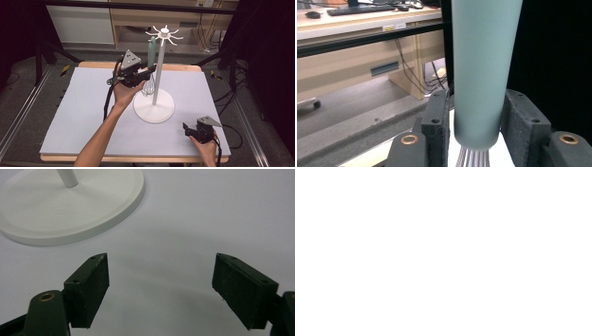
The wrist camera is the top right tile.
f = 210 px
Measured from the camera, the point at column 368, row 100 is 1.96 metres away.
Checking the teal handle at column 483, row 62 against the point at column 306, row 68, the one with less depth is the teal handle at column 483, row 62.
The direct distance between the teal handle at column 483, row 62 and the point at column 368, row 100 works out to 2.02 metres.
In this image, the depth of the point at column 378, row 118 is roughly 1.71 metres.
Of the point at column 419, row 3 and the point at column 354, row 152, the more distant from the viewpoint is the point at column 419, row 3.
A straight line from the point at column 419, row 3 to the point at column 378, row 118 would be 1.04 metres long.
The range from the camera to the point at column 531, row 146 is 0.07 metres.
